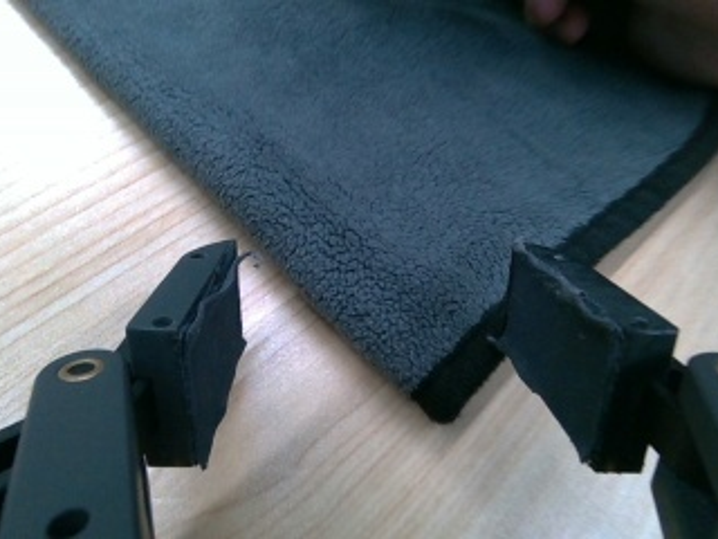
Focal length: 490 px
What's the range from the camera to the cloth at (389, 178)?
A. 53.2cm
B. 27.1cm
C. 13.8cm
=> C.
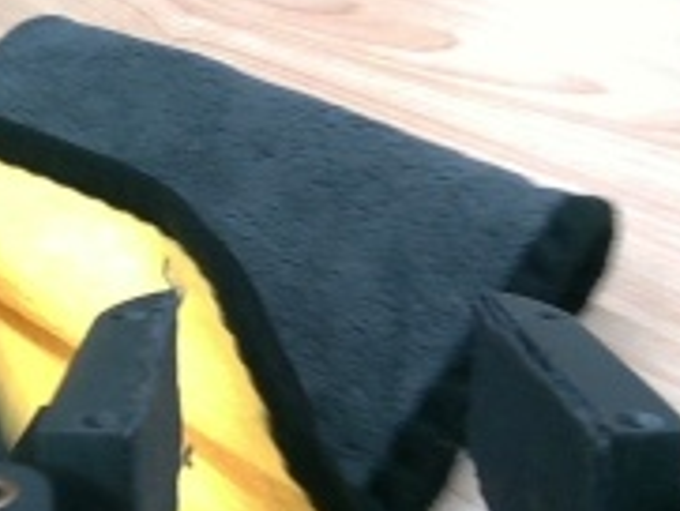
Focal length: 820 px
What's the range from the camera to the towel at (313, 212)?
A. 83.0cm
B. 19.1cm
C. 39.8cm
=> B.
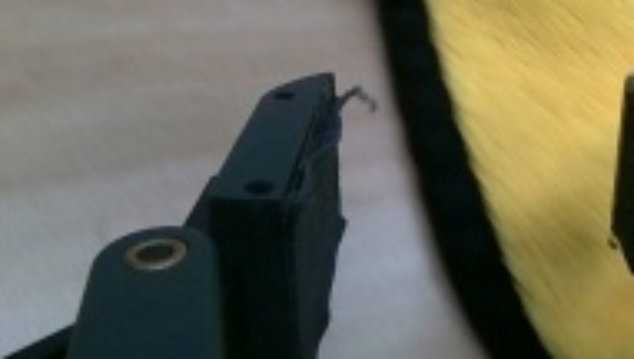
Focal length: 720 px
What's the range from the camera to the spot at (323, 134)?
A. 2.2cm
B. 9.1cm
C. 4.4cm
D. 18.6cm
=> B.
